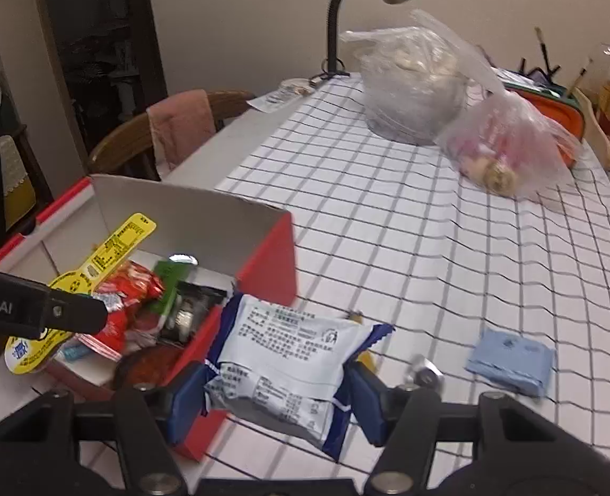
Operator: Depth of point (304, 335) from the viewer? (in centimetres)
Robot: About 14.7 cm.
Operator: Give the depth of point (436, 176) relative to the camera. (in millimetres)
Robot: About 607 mm.
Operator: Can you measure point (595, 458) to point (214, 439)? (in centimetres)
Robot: About 30.4 cm.
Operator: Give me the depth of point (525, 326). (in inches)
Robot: About 14.7 in.
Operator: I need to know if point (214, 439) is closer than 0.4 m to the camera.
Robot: Yep.
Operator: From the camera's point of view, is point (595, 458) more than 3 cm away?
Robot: Yep.
